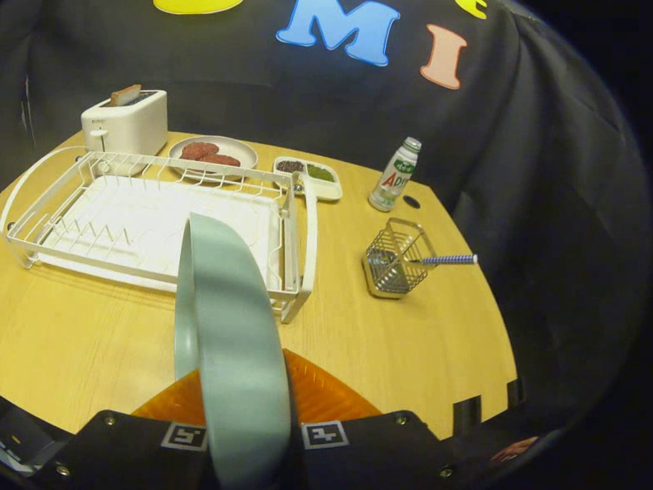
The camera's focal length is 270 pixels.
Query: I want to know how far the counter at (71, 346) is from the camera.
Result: 0.186 m
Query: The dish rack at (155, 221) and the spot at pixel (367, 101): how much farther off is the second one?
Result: 0.399 m
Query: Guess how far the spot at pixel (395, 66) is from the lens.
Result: 0.692 m
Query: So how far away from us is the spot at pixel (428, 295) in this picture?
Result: 0.457 m
